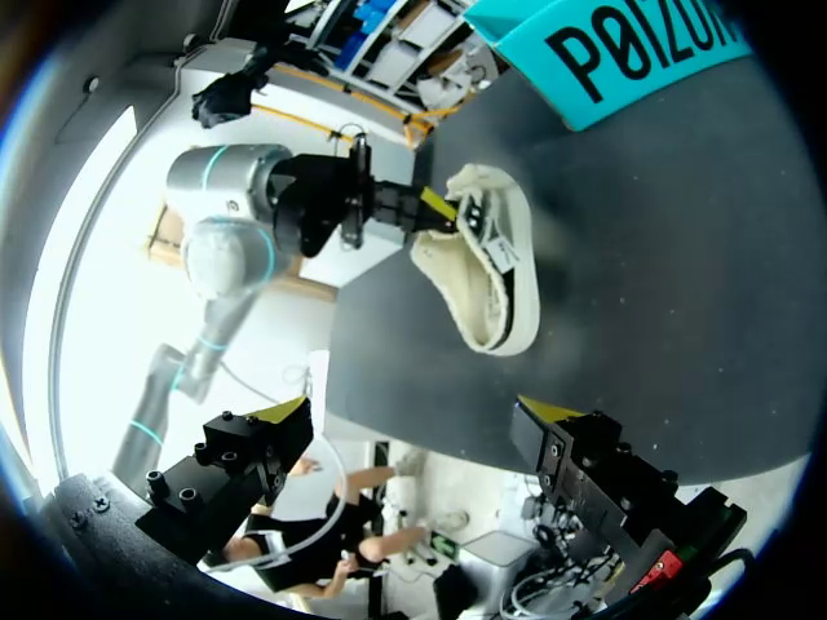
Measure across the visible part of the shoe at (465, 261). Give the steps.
Physical span ~ 13.0 cm
Edges: (417, 267), (533, 255)
Apparent span = sqrt((533 - 417)**2 + (267 - 255)**2) = 117 px
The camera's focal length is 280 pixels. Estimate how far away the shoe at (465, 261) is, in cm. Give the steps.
Depth = focal length * physical span / apparent span = 280 * 13.0 / 117 = 31.1 cm
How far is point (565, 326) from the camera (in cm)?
23.6
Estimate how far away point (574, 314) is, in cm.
23.0
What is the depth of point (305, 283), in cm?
148.0
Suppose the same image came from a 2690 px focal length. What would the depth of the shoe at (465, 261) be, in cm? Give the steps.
Depth = focal length * physical span / apparent span = 2690 * 13.0 / 117 = 298.9 cm
